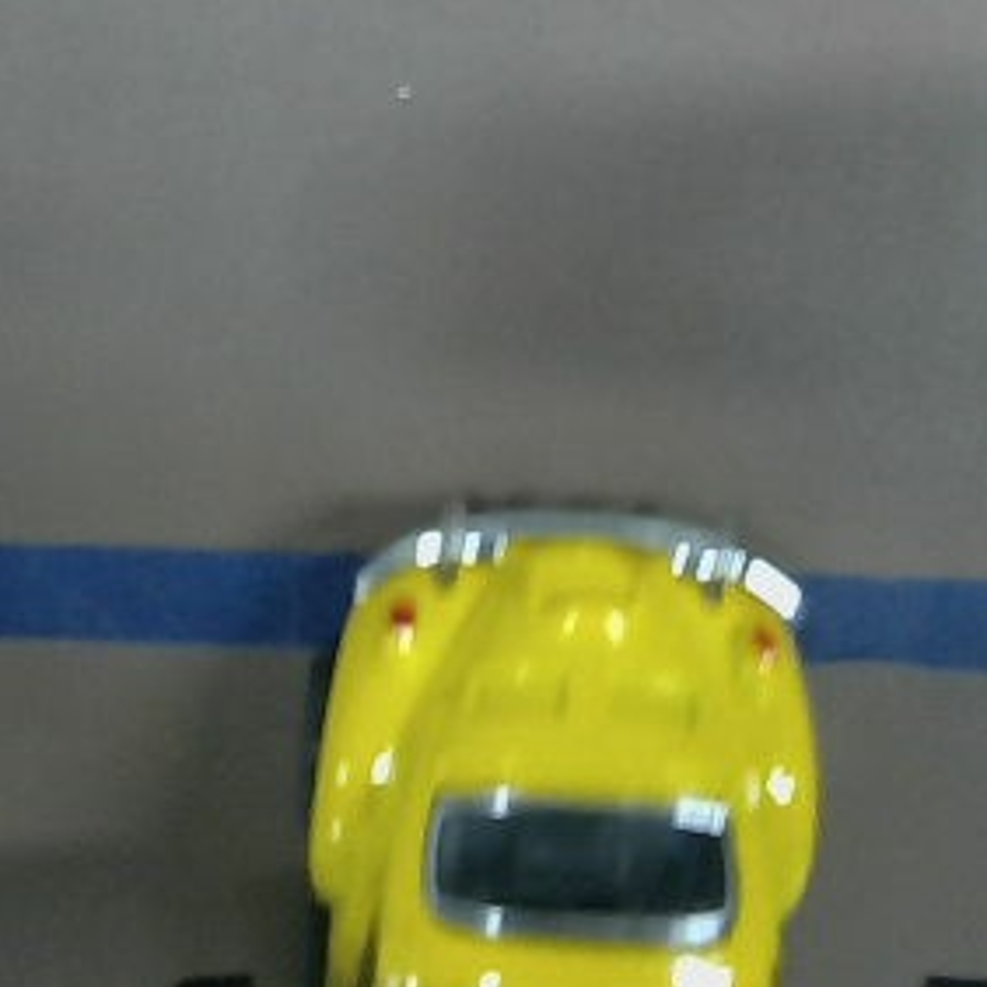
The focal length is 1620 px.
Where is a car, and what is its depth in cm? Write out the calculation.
Pixel: (565, 771)
Endpoints: (318, 903), (783, 931)
Size in pixels = sqrt((783 - 318)^2 + (931 - 903)^2) = 466 px
Actual size: about 4.2 cm
Depth = focal length * actual size / size in pixels = 1620 * 4.2 / 466 = 14.6 cm
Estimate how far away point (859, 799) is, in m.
0.170
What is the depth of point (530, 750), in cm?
14.0
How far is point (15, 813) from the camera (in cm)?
16.9
